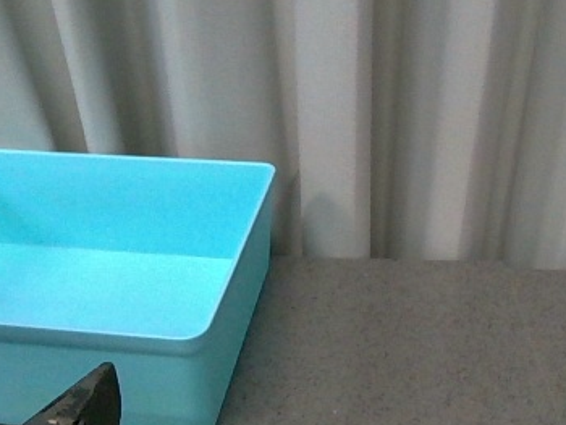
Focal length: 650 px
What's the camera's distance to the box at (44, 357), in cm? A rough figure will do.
Close to 39 centimetres.

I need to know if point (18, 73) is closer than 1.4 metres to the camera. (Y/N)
Y.

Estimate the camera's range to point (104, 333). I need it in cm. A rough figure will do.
Estimated at 37 centimetres.

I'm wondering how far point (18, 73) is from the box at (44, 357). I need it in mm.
289 millimetres or so.

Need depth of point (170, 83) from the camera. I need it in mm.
Roughly 570 millimetres from the viewpoint.

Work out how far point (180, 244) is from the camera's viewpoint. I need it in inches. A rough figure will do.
The depth is 24 inches.

